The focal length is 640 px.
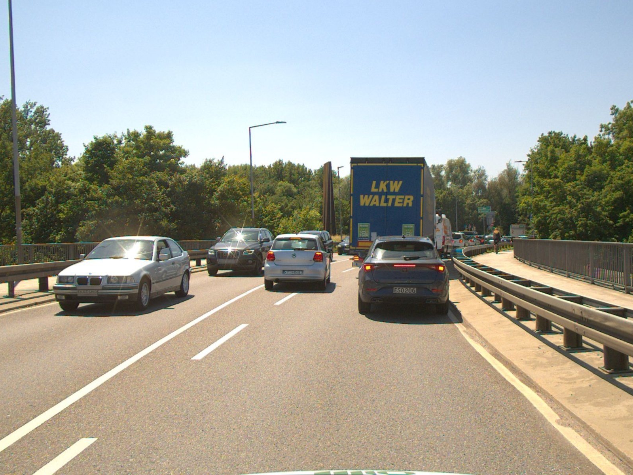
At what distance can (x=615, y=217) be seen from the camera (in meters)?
52.5

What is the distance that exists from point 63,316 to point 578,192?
159ft

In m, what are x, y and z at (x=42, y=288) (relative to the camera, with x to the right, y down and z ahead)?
(-6.43, 1.15, 15.17)

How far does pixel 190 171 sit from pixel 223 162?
581 cm

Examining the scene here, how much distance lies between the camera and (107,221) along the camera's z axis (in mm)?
39376

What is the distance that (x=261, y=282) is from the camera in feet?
61.7

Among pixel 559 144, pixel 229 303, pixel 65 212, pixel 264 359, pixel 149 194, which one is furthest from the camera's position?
pixel 559 144

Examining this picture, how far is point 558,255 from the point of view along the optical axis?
62.6 ft

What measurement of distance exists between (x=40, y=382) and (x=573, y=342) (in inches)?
238

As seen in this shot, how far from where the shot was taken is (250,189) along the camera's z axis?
4796cm

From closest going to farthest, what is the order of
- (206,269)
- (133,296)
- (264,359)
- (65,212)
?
1. (264,359)
2. (133,296)
3. (206,269)
4. (65,212)

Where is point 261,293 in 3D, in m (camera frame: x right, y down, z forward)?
(-1.35, 1.32, 15.84)

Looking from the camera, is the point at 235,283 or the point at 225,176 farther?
the point at 225,176

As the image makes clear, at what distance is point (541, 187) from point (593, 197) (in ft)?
35.5

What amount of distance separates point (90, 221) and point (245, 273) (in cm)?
2065

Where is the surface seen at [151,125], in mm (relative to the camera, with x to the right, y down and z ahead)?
(-11930, -7694, 46428)

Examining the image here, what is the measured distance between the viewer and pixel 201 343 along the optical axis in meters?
8.78

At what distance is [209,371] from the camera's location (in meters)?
7.09

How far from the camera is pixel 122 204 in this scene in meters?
42.2

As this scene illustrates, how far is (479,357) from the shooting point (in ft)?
25.7

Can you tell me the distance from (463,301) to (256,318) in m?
4.85

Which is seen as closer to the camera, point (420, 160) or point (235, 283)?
point (235, 283)

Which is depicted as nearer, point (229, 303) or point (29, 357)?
point (29, 357)
